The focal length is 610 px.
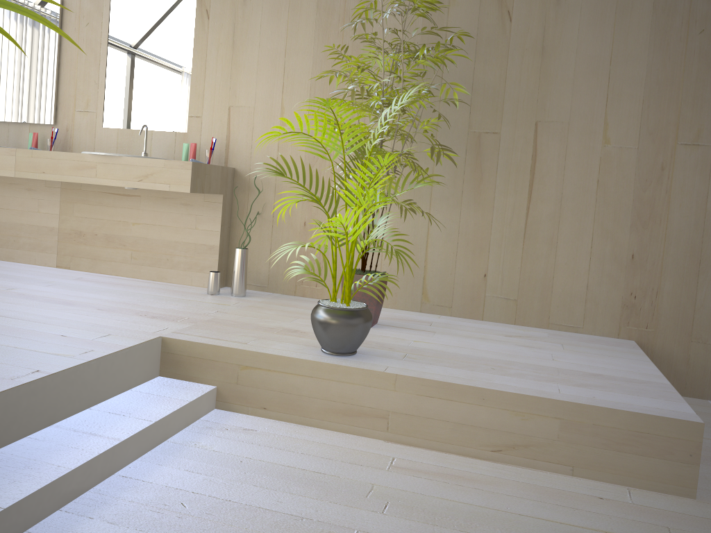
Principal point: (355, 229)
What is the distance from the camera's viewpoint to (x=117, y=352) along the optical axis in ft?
7.58

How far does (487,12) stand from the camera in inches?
138

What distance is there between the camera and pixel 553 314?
347 centimetres

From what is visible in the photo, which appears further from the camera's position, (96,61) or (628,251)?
(96,61)

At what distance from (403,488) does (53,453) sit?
1071 millimetres

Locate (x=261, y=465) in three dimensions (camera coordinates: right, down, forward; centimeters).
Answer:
(-31, 79, 205)

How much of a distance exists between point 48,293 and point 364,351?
1.81m

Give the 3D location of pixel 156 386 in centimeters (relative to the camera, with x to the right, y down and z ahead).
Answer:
(-80, 63, 247)

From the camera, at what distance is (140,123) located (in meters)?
4.14

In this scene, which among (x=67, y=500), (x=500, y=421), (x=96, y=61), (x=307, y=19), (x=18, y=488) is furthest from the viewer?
(x=96, y=61)

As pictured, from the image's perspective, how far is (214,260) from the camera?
3.87 metres

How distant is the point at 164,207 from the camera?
13.0ft

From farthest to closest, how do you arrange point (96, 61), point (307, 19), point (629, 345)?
point (96, 61) → point (307, 19) → point (629, 345)

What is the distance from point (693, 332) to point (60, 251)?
3936mm

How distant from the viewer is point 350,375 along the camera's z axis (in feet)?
7.81

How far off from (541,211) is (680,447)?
163 centimetres

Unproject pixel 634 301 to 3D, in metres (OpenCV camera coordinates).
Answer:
(1.52, 0.39, 3.36)

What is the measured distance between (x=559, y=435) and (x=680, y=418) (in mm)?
402

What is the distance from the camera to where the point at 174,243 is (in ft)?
12.9

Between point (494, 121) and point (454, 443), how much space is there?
6.35ft

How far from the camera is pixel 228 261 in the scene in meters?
3.99

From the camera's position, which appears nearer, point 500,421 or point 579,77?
point 500,421

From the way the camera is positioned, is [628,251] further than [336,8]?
No
